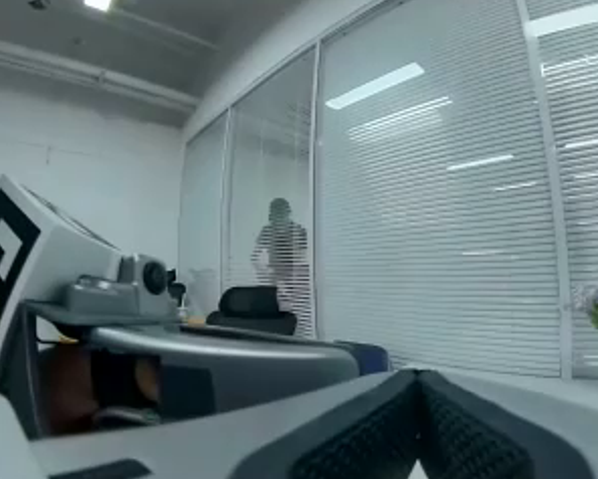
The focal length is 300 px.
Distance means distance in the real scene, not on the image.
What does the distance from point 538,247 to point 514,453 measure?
2.951 feet

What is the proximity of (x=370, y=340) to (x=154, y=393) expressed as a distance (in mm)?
1213

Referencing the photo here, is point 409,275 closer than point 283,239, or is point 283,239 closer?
point 409,275

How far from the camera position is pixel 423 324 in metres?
1.015

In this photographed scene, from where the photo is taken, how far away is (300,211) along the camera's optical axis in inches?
64.88

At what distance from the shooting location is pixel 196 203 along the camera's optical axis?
2998 mm

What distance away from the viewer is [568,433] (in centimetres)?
4.7

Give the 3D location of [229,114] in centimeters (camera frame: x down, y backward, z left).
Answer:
(-98.6, -248.2, 59.9)

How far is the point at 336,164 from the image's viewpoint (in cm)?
142.6

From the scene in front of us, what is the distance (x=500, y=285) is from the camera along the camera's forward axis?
2.584 ft

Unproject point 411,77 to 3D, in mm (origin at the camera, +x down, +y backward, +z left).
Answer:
(-667, -1093, -416)

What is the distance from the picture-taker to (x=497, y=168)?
799 millimetres

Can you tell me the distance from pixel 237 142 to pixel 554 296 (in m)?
2.278

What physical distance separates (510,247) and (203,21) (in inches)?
141.47

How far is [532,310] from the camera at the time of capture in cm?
70.0

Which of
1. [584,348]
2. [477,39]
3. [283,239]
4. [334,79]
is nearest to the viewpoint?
[584,348]

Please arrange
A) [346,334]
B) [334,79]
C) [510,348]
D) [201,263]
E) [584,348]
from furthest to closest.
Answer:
[201,263] > [334,79] > [346,334] > [510,348] > [584,348]

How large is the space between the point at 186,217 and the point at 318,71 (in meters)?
2.139

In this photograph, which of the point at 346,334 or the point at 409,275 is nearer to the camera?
the point at 409,275

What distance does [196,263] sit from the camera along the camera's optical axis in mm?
2921

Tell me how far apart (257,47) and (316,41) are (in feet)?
2.753

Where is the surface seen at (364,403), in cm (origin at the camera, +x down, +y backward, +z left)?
(5.1, -8.8, -1.7)

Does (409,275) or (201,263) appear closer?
(409,275)
